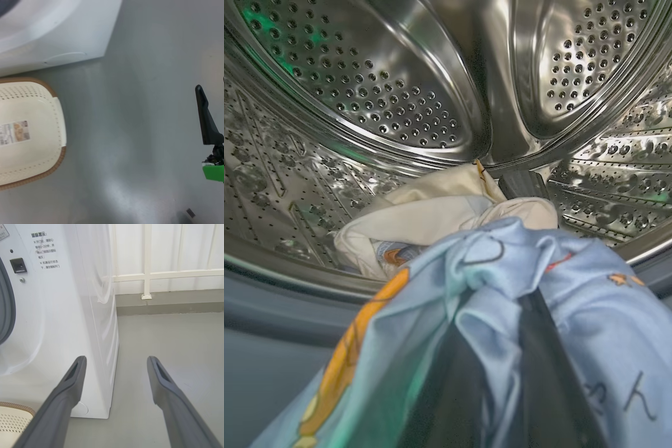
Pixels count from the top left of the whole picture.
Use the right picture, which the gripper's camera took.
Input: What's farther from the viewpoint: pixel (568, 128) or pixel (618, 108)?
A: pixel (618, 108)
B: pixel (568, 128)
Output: B
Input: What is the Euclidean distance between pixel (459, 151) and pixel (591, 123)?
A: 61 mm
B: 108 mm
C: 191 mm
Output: C
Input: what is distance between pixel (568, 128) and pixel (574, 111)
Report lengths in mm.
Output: 24 mm.
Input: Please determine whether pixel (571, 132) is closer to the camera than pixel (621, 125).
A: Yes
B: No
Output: B
